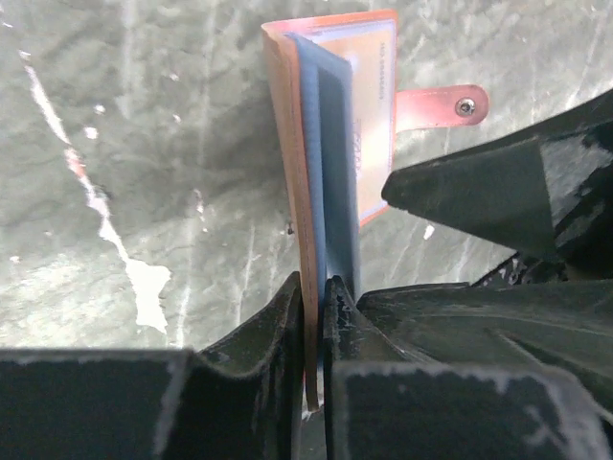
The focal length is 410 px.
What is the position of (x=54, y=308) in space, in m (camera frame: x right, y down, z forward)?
(-0.097, 0.030, 0.166)

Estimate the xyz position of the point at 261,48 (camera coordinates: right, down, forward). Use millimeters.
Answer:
(-18, -76, 174)

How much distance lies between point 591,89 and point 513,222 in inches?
10.80

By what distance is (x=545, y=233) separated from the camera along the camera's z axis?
0.470 feet

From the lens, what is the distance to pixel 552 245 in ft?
0.482

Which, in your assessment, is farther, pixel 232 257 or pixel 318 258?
pixel 232 257

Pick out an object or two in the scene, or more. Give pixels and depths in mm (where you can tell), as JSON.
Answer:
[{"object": "light blue card", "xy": [333, 163], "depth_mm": 121}, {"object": "card holder", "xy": [281, 115]}]

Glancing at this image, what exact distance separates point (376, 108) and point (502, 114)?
0.428ft

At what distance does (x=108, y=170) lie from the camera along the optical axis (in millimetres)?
159

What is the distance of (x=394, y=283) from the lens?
0.897 feet

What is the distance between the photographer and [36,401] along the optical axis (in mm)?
34

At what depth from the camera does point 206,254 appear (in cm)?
19.2

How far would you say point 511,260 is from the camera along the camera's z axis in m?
0.352

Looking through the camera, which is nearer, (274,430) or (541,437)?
(541,437)

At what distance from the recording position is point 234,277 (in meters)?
0.205

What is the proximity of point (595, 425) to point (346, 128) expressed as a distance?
0.320 feet

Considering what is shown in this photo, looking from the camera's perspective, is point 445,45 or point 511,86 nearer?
point 445,45
